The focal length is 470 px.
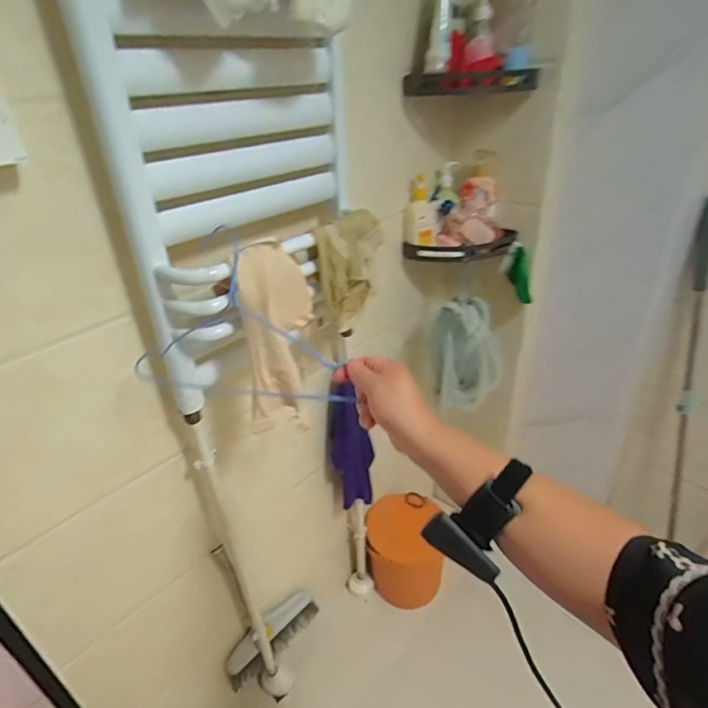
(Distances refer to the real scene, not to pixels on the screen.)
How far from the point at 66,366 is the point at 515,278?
984 millimetres

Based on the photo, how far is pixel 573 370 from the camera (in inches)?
55.64

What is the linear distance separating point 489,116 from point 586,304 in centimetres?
55.0

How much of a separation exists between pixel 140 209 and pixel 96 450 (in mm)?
432

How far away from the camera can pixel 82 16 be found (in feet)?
1.710

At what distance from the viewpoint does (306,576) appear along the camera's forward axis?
141.7 cm

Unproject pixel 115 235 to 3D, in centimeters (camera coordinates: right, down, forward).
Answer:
(-34.8, -17.3, 67.3)

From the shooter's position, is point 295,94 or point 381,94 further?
point 381,94

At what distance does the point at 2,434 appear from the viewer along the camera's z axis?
26.53 inches

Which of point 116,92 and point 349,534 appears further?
point 349,534

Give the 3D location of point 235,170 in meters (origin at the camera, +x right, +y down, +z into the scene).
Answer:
(-0.226, -0.350, 0.885)

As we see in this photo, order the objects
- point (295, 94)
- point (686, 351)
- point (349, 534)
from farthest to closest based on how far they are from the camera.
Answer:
point (349, 534) → point (686, 351) → point (295, 94)

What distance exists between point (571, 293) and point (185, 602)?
49.91 inches

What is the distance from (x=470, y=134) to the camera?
1118 mm

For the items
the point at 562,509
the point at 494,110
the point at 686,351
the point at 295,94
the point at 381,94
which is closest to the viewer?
the point at 562,509

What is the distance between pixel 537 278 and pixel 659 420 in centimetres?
60.5

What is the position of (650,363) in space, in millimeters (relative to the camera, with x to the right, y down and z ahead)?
(834, 25, 1321)

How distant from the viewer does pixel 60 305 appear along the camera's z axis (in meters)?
0.683

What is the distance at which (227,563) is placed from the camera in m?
1.068

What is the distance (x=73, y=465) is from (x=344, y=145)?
2.471 ft

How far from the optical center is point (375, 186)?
132.9 centimetres

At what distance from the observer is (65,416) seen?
2.423 ft

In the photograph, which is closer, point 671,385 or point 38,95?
point 38,95
